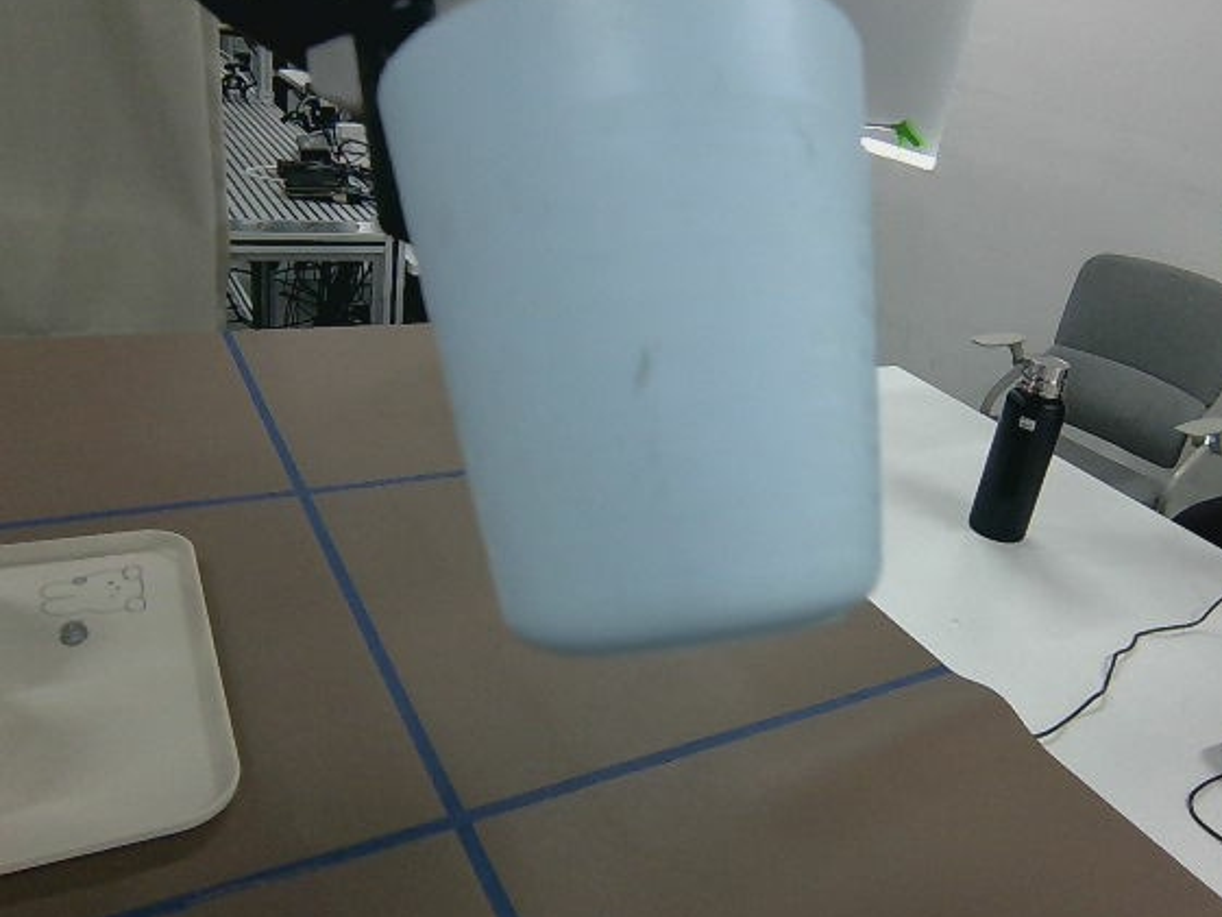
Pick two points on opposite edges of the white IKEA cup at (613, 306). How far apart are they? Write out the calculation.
True span ~ 7.3 cm
Edge pixels: (433, 318), (872, 290)
Apparent span = sqrt((872 - 433)**2 + (318 - 290)**2) = 440 px
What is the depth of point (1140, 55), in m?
2.619
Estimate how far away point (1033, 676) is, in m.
0.993
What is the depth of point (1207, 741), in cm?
93.8
